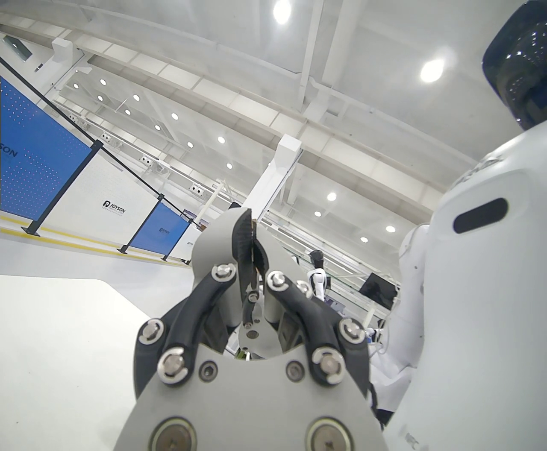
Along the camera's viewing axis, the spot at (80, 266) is one hundred ninety-nine centimetres out.
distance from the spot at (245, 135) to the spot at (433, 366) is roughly five hundred thirteen centimetres
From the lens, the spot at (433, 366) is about nineteen centimetres away.
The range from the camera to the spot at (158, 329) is seven centimetres.
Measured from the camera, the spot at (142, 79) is five hundred eighteen centimetres away.
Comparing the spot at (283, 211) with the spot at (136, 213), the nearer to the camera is the spot at (136, 213).
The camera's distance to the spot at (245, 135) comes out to four hundred seventy-four centimetres.
